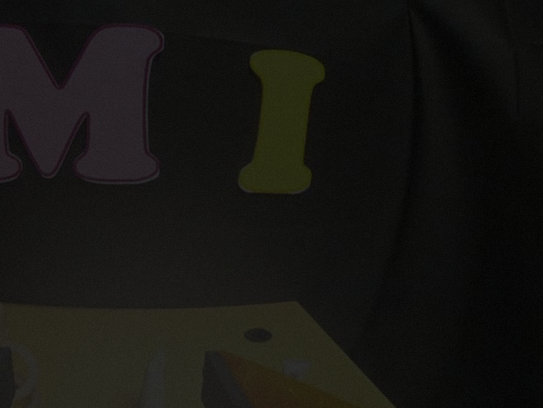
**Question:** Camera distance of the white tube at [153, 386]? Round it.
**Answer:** roughly 17 inches

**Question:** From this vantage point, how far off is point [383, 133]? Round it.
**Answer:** roughly 36 inches

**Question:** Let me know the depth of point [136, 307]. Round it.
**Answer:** roughly 31 inches

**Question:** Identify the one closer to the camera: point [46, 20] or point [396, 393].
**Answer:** point [46, 20]

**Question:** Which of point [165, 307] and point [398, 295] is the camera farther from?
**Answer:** point [398, 295]

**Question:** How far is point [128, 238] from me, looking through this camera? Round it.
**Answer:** roughly 28 inches

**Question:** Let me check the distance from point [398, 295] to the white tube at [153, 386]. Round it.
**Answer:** roughly 29 inches

